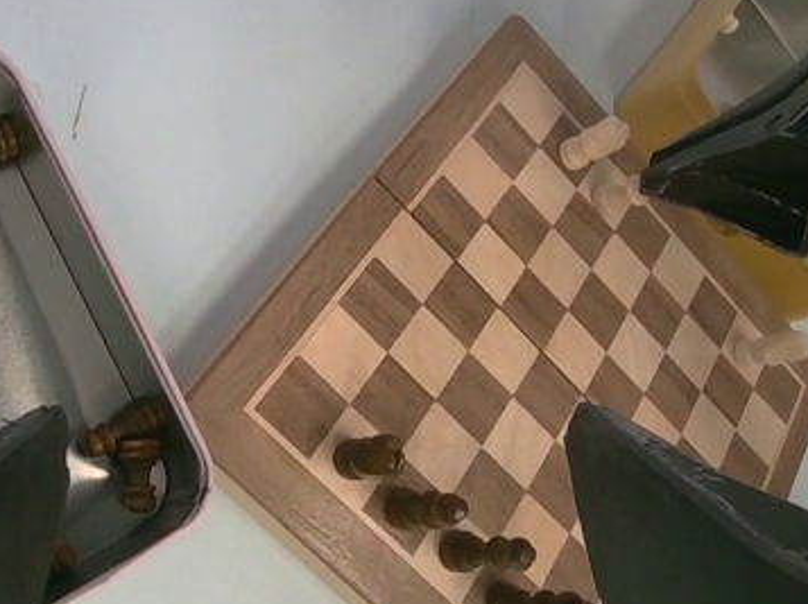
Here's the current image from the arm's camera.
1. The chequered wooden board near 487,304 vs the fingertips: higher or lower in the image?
Higher.
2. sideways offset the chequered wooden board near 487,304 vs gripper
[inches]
Right 3.0 inches.
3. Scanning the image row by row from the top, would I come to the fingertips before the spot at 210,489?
Yes.
